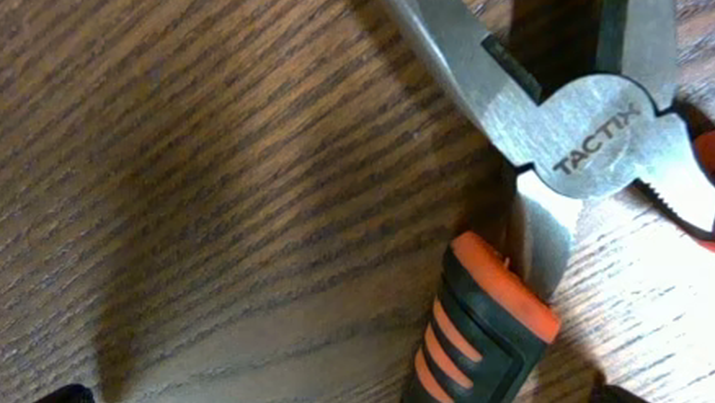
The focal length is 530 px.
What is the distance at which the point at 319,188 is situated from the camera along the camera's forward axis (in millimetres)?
85

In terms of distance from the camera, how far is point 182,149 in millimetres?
83

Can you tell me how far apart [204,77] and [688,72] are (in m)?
0.072

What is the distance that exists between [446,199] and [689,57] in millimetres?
40

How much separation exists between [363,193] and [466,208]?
1.7 cm

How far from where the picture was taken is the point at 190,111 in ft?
0.268

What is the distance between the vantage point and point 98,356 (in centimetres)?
9.5

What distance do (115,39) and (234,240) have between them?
3.6cm

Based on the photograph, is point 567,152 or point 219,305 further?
point 219,305

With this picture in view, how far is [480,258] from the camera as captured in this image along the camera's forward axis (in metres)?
0.075

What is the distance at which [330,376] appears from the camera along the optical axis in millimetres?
96

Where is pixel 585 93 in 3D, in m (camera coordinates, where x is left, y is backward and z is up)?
(-0.028, -0.068, 0.013)

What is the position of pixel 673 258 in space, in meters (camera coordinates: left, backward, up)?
(-0.052, -0.088, -0.009)

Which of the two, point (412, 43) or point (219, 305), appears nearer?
point (412, 43)

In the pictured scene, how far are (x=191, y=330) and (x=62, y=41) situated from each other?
0.169ft

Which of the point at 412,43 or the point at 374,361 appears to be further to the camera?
the point at 374,361

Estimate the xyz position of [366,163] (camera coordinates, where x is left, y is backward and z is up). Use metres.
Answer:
(-0.001, -0.084, 0.006)

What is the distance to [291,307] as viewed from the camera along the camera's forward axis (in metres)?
0.091

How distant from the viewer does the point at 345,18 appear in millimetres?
78

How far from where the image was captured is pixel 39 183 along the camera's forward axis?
3.36 inches
